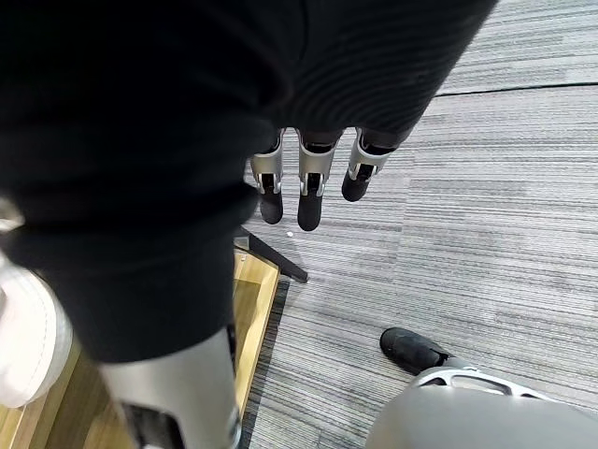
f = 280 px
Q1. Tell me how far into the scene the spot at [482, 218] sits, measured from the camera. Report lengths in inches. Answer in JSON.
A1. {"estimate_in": 21.2}

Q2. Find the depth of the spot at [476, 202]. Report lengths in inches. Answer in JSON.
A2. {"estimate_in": 21.7}

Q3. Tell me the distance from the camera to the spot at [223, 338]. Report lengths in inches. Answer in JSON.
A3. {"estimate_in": 2.4}

